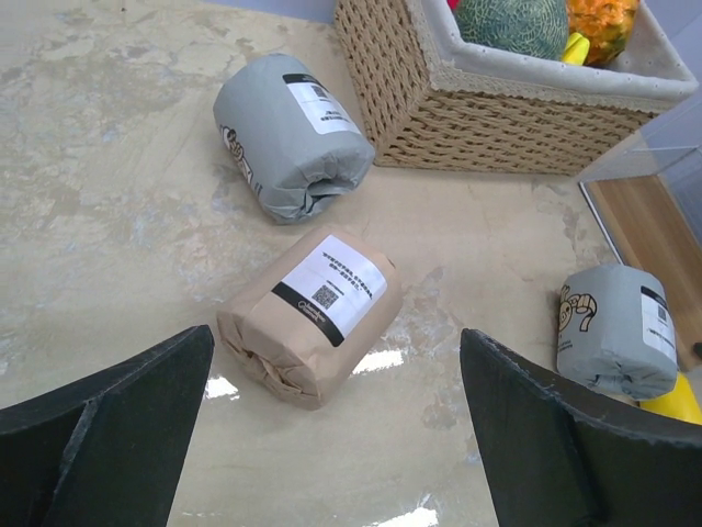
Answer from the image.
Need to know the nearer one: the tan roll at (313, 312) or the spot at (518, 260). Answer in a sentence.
Of the tan roll at (313, 312) and the spot at (518, 260), the shallower in depth is the tan roll at (313, 312).
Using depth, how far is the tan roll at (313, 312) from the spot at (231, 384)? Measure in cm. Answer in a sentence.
The direct distance between the tan roll at (313, 312) and the spot at (231, 384) works out to 11.9cm.
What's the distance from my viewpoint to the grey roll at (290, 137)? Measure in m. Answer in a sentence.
The distance from the camera to the grey roll at (290, 137) is 0.356m.
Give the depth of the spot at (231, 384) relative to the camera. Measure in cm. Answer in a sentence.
The estimated depth of the spot at (231, 384) from the camera is 35.3cm.
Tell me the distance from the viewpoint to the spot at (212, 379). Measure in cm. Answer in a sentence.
The range from the camera to the spot at (212, 379) is 34.9cm.
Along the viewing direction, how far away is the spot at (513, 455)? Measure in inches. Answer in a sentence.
Along the camera's viewing axis, the spot at (513, 455) is 3.9in out.
